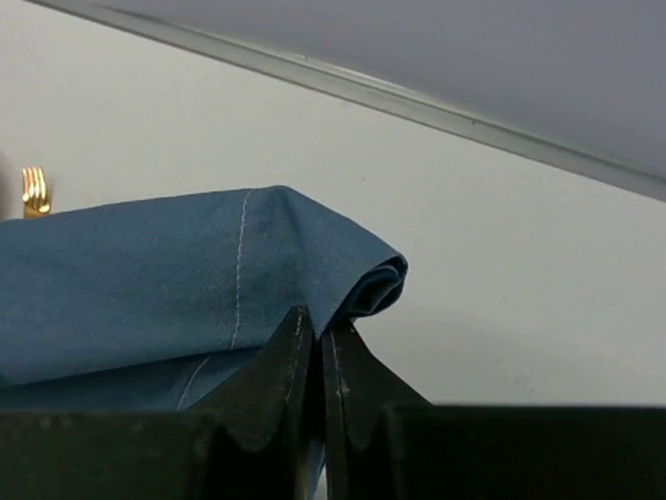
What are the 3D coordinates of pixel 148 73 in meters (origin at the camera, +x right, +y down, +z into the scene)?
(-0.209, -0.200, 0.635)

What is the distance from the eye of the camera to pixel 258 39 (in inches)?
25.93

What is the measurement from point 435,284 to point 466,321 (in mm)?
42

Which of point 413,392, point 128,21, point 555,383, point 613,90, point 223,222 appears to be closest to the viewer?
point 413,392

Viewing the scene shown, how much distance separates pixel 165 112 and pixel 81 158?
3.95 inches

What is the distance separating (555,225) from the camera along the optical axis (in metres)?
0.552

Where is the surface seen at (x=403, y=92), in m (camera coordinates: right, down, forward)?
(0.078, -0.176, 0.635)

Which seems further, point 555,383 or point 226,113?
point 226,113

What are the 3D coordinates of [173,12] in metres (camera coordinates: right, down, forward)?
(-0.192, -0.286, 0.672)

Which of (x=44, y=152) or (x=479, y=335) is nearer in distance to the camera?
(x=479, y=335)

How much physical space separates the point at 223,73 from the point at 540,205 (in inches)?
14.58

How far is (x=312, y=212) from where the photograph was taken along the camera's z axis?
0.542 ft

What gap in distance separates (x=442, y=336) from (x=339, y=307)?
1.241 ft

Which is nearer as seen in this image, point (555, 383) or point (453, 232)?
point (555, 383)

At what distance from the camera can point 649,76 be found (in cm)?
50.9

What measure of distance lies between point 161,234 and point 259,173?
0.405m

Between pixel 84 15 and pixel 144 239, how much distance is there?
0.642 metres

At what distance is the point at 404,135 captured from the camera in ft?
1.973

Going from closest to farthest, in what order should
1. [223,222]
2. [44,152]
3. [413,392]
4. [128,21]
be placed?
[413,392], [223,222], [44,152], [128,21]

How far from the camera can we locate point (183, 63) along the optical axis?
644 millimetres

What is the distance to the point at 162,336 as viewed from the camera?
0.171 m

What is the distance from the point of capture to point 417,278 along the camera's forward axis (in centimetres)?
52.0

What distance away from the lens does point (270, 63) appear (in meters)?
0.656
